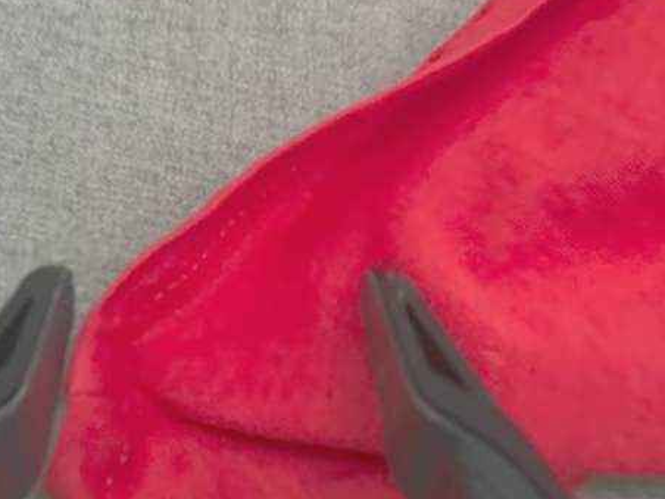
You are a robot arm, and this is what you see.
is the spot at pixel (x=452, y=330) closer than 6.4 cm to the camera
no

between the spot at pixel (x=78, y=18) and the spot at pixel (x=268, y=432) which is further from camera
the spot at pixel (x=78, y=18)

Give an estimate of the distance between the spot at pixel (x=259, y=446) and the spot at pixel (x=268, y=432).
0.3 cm

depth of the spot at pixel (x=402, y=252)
11.0 cm

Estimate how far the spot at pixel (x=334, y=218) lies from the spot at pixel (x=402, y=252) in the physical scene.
1.3 cm

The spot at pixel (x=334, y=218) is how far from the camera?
11.6 cm

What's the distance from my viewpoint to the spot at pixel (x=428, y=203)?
11.3 cm

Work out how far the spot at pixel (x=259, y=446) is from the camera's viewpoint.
10.5 cm

